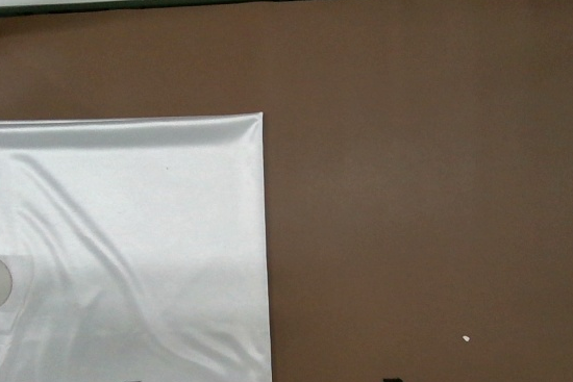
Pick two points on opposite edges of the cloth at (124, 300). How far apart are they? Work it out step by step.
True span ≈ 40.4 cm
Endpoints: (8, 300), (267, 300)
Span in the image = 267 − 8 = 259 px
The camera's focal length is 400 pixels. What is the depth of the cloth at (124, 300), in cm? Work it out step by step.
Distance from the camera = focal length × true span / span in the image = 400 × 40.4 / 259 = 62.4 cm
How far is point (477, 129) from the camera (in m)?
0.599
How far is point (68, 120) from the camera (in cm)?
61.0
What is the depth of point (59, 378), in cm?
62.6
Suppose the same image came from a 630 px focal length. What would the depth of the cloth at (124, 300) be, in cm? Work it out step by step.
Distance from the camera = focal length × true span / span in the image = 630 × 40.4 / 259 = 98.3 cm
